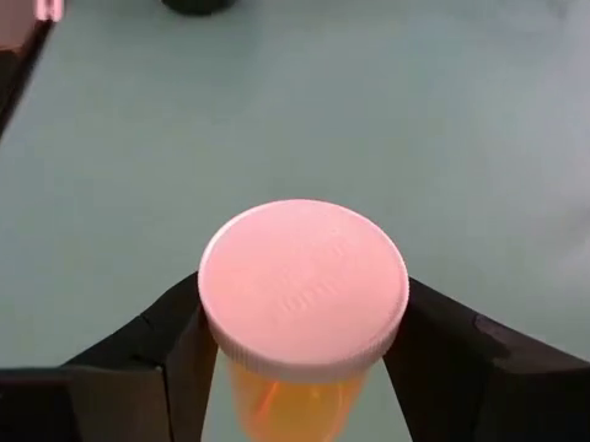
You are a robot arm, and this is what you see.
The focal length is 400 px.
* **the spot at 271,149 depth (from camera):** 10.6 inches
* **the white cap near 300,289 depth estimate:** 3.3 inches
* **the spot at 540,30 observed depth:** 14.5 inches
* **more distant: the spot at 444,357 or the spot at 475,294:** the spot at 475,294
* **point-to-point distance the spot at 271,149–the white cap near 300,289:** 7.8 inches
